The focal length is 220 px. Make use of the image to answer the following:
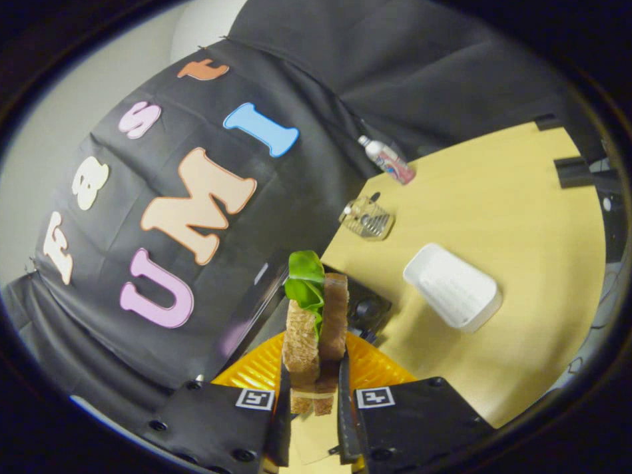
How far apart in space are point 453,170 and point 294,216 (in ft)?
1.82

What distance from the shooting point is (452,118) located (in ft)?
1.96

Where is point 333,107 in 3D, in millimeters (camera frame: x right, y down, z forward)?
(78, -681, 831)

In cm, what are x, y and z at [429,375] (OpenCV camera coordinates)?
(14.3, 19.8, 19.1)

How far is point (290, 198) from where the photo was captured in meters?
0.78

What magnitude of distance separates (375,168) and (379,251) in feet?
1.85

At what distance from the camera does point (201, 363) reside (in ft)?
2.09

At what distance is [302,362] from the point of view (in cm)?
8.6

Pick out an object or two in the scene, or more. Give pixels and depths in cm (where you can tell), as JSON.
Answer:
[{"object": "tan counter", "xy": [505, 216]}, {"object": "sandwich", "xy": [317, 329], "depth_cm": 10.5}]

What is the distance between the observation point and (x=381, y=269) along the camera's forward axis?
17.20 inches

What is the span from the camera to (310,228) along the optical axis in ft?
2.63

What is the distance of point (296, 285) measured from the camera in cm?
12.2

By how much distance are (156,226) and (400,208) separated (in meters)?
0.78

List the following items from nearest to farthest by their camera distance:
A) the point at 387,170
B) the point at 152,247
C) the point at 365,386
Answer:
the point at 365,386 → the point at 387,170 → the point at 152,247

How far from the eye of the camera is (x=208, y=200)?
68.9cm

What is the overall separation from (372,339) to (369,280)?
179 mm

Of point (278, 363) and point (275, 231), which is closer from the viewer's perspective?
point (278, 363)
